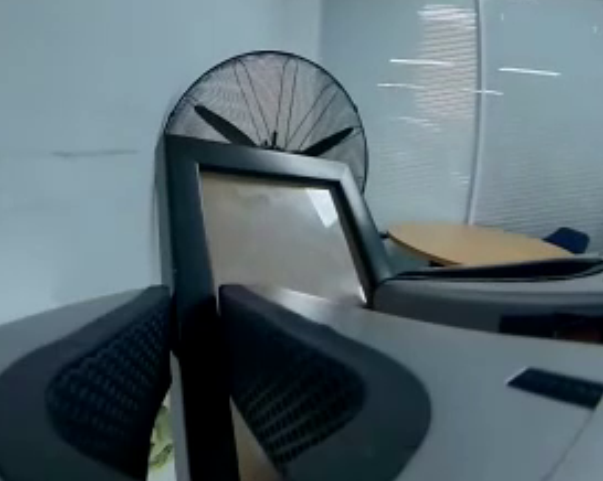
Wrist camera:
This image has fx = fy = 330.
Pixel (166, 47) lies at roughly 73cm from the camera.
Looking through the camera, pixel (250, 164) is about 14cm away.
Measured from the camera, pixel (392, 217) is 225cm away.
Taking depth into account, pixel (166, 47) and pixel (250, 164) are 82cm apart.
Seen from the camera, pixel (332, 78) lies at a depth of 105cm.
